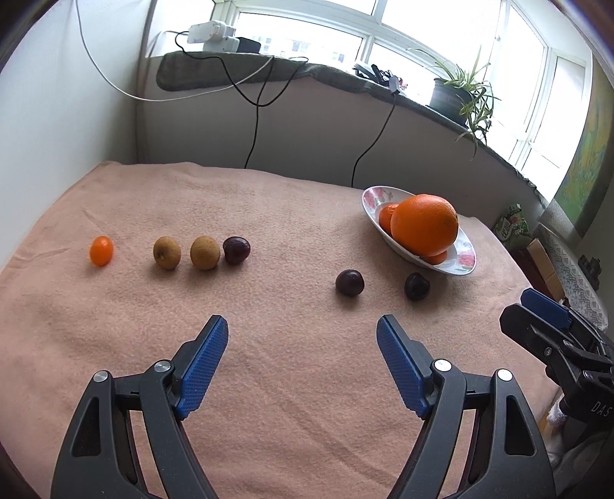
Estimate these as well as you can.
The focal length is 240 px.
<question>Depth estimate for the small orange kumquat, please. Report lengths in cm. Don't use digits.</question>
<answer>fifteen centimetres</answer>
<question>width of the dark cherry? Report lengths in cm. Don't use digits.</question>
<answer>two centimetres</answer>
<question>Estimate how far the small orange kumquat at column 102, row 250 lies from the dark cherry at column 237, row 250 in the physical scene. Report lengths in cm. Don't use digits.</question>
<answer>thirteen centimetres</answer>
